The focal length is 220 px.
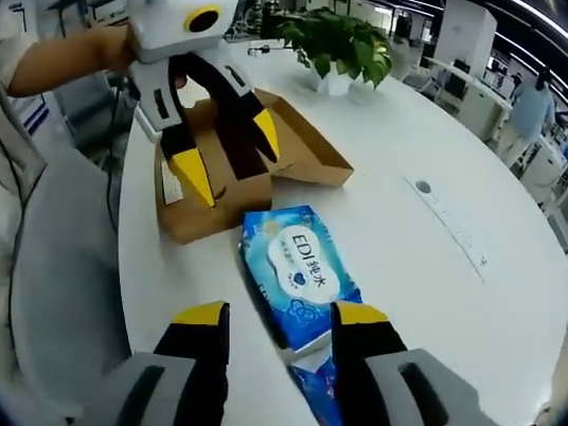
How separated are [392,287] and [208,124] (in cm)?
50.1

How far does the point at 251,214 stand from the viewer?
291 mm

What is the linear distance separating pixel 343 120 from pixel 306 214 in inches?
14.66

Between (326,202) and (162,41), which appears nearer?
(162,41)

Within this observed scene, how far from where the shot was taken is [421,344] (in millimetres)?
230

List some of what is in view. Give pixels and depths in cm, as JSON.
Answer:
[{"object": "open cardboard shoe box", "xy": [247, 163], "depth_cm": 36.9}, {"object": "potted plant", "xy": [340, 46], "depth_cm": 47.9}, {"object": "blue wet-wipe pack", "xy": [300, 273], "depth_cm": 25.3}]

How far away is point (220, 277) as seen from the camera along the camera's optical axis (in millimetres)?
292

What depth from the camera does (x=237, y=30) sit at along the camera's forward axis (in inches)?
162.03

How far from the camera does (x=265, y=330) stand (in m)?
0.252

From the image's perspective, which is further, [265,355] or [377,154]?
[377,154]

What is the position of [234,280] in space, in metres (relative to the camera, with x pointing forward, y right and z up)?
(0.290, -0.067, -0.092)

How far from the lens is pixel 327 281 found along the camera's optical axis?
0.254 meters

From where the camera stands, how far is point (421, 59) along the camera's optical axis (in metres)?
3.458

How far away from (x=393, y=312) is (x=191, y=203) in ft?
1.010

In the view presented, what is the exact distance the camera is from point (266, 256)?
0.267 m

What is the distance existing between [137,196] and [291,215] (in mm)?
307

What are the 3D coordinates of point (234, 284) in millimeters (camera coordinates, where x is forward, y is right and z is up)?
(287, -66, -97)

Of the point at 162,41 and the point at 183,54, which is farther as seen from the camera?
the point at 183,54
